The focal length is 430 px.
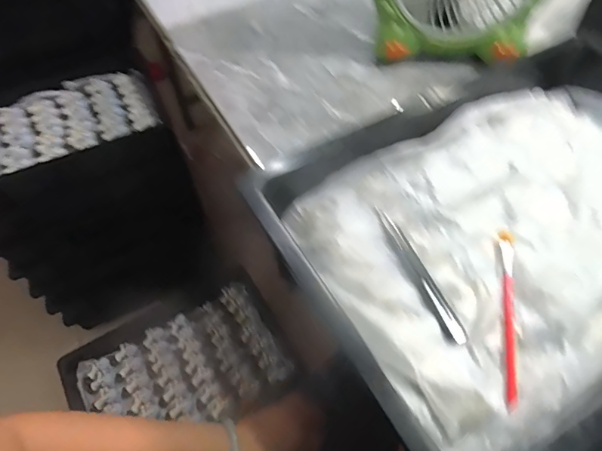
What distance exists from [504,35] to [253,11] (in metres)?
0.39

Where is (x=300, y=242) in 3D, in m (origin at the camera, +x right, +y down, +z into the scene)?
(-0.001, 0.017, 0.424)

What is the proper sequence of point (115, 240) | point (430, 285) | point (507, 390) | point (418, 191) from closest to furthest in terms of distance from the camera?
point (507, 390) < point (430, 285) < point (418, 191) < point (115, 240)

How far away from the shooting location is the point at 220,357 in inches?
37.43

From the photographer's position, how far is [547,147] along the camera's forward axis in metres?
0.48

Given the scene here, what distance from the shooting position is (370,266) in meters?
0.40

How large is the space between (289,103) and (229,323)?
58.0cm

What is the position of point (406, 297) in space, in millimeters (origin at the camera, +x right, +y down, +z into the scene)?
(94, 64, 386)

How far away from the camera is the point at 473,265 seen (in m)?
0.40

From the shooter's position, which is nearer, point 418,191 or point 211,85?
point 418,191

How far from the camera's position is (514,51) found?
0.59m

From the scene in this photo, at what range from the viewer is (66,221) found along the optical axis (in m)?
0.93

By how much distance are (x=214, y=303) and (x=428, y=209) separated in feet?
2.40

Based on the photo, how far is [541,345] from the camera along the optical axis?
35.0 cm

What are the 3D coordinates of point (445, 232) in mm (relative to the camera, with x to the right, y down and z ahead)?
(138, 7, 418)

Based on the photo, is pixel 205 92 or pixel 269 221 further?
pixel 205 92

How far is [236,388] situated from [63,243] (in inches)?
20.04

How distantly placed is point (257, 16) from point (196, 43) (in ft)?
0.38

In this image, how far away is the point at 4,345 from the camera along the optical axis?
3.743ft

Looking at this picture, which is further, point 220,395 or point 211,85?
point 220,395

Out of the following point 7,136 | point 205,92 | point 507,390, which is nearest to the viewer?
point 507,390

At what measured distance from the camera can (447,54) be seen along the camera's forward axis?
23.85 inches

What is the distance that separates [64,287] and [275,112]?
0.79 meters
